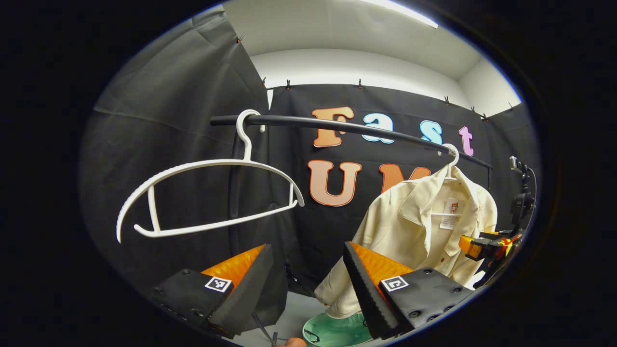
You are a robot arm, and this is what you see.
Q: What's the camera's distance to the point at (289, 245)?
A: Around 101.8 cm
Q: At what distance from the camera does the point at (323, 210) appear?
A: Around 95.5 cm
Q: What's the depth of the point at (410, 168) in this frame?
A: Around 81.4 cm
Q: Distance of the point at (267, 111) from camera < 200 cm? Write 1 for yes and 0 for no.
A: 1
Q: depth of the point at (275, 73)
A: Around 107.9 cm
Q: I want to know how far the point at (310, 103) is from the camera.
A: Around 102.3 cm
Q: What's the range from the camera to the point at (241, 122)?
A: Around 20.8 cm
